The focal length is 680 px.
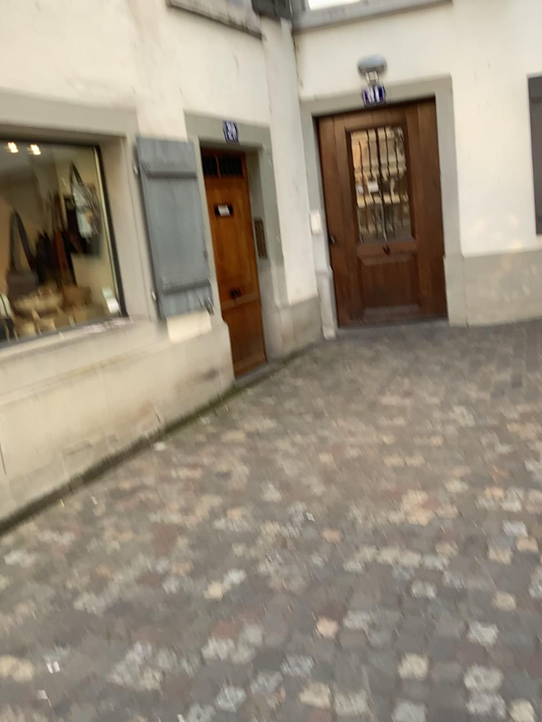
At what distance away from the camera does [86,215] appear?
469 cm

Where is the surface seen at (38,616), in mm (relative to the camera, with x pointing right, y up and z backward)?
(-904, -994, -2701)

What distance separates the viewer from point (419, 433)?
13.0 ft

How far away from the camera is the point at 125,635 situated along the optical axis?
2.50 meters

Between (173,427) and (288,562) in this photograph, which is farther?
(173,427)

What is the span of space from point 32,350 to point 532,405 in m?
2.92

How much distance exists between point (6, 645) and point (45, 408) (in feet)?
4.85

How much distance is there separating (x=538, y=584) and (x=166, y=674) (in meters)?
1.33

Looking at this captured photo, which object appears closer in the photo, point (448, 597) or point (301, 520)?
point (448, 597)

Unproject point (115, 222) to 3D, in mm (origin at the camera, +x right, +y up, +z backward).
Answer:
(-1039, 927, -4578)

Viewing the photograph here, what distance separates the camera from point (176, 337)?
4.82 metres

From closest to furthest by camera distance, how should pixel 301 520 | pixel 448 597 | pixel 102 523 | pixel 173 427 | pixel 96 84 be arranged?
pixel 448 597, pixel 301 520, pixel 102 523, pixel 96 84, pixel 173 427

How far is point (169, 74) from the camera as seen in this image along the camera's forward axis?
190 inches

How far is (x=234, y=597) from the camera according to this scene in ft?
8.68

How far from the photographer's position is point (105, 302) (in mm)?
4739

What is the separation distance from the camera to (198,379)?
5.00m

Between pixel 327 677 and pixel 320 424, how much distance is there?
232 cm

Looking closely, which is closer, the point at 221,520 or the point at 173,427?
the point at 221,520

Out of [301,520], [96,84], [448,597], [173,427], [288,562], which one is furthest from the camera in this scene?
[173,427]

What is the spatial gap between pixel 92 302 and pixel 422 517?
2.74m

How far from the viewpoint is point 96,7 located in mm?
4162

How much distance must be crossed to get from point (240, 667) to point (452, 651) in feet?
2.24

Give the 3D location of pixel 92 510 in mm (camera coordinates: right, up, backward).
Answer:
(-923, -777, -3584)
